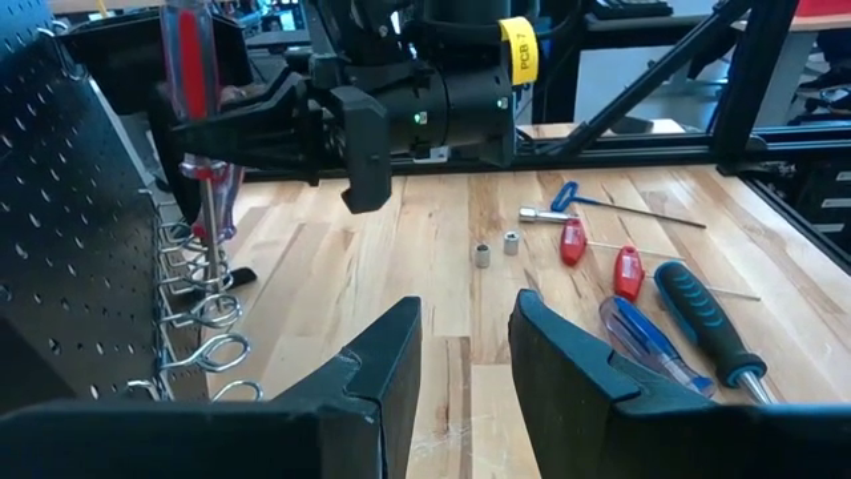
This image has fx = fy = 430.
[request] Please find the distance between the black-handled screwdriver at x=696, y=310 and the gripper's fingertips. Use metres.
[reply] 0.315
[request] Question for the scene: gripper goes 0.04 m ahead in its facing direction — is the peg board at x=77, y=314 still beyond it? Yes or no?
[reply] yes
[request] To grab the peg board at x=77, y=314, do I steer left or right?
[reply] left
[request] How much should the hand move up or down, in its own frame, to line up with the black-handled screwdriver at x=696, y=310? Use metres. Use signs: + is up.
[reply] -0.113
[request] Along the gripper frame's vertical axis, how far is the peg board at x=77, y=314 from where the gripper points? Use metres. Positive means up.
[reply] -0.029
